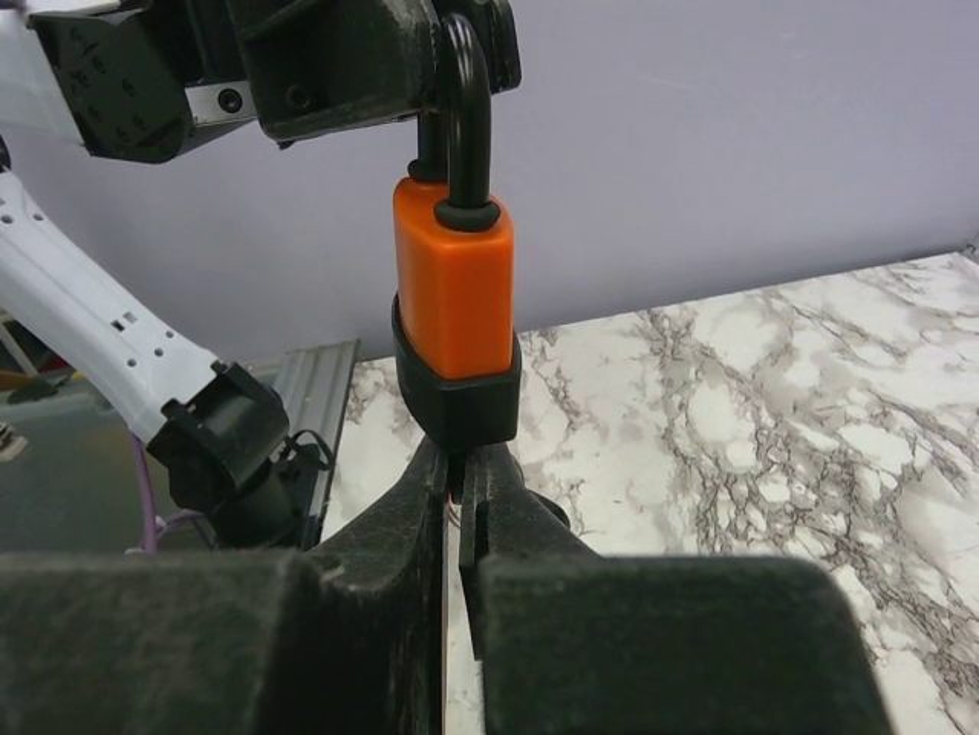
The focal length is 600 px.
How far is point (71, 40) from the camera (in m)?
0.234
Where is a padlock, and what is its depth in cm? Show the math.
Pixel: (453, 230)
Endpoints: (442, 41), (461, 449)
Size in pixels = sqrt((461 - 442)**2 + (449 - 41)**2) = 408 px
True size ~ 7.3 cm
Depth = focal length * true size / size in pixels = 600 * 7.3 / 408 = 10.7 cm
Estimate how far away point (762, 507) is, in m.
0.442
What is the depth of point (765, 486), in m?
0.457
